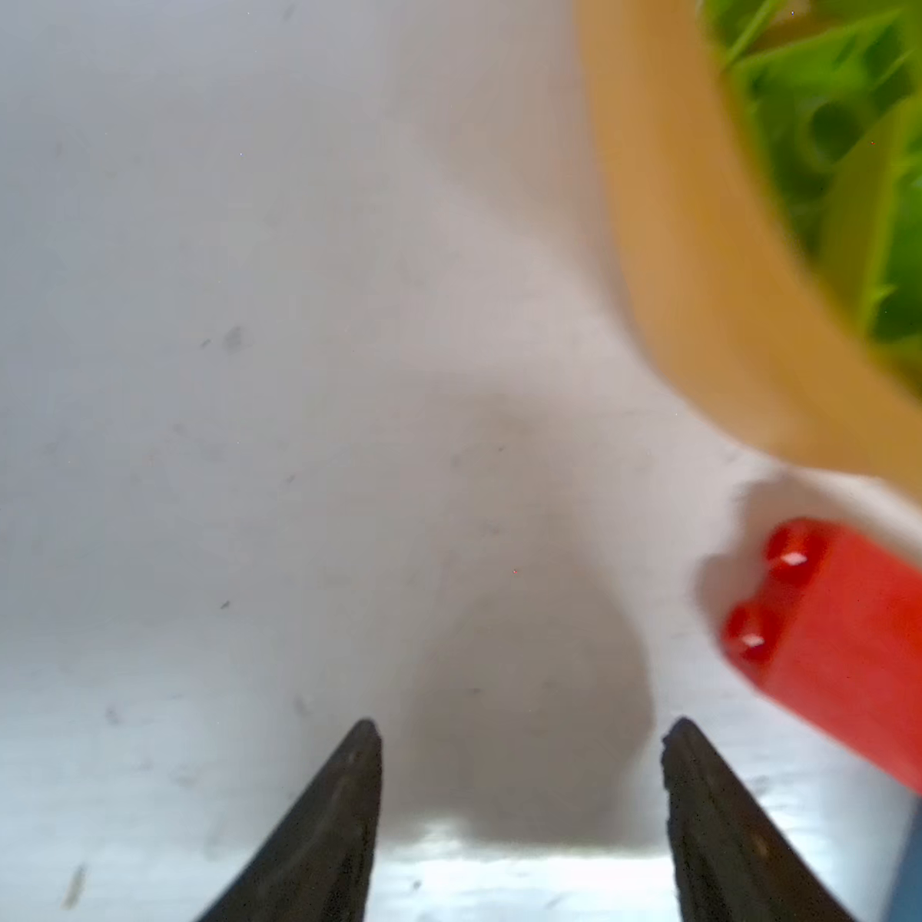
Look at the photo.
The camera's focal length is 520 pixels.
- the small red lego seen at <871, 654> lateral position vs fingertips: 63 millimeters to the right
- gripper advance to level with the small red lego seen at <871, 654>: 5 millimeters
